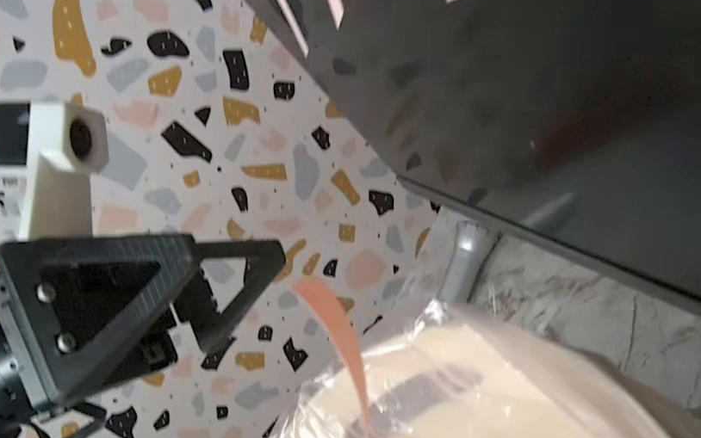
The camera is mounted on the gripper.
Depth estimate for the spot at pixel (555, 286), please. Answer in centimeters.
56.9
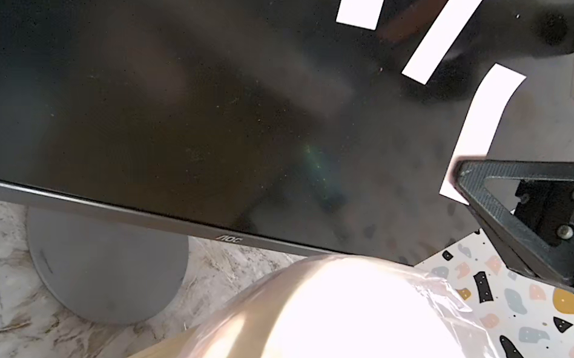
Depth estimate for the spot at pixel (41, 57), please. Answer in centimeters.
15.6
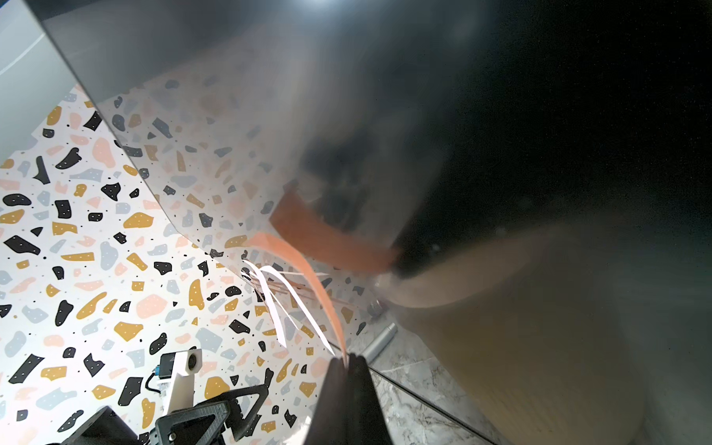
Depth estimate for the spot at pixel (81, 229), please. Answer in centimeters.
61.4
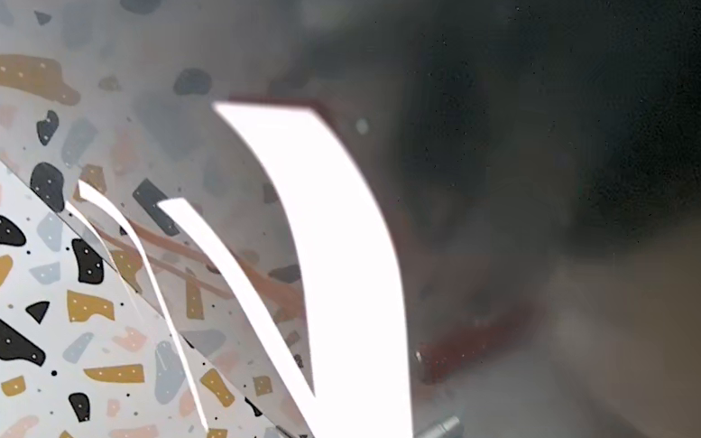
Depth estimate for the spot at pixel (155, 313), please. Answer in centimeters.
69.5
